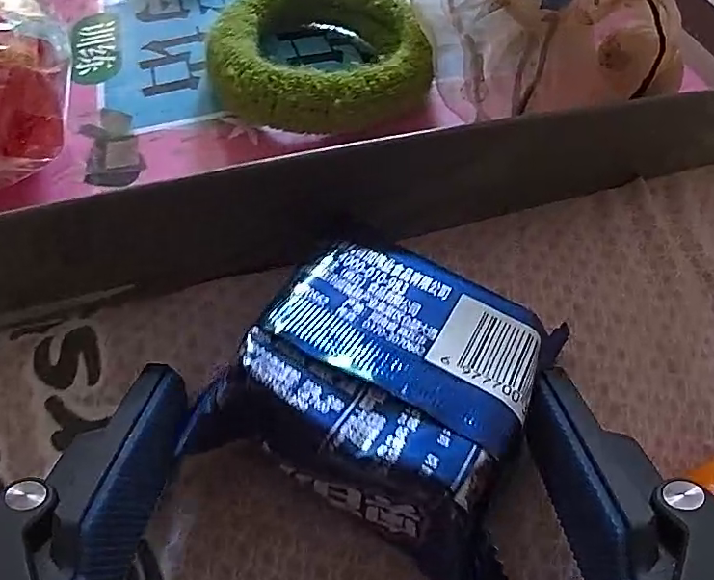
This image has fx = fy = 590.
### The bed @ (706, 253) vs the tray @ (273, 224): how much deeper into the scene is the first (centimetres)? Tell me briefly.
Around 2.3cm, I think.

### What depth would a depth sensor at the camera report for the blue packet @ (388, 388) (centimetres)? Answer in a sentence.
It's about 10.0cm away.

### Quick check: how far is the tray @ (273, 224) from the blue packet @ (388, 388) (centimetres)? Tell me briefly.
Approximately 5.4cm.

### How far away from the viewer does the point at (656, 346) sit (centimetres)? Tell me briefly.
Looks like 14.1cm.

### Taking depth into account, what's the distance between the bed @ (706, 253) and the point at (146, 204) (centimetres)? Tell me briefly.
Close to 15.6cm.

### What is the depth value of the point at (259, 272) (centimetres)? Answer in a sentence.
Its depth is about 14.5cm.

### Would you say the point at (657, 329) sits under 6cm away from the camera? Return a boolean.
False

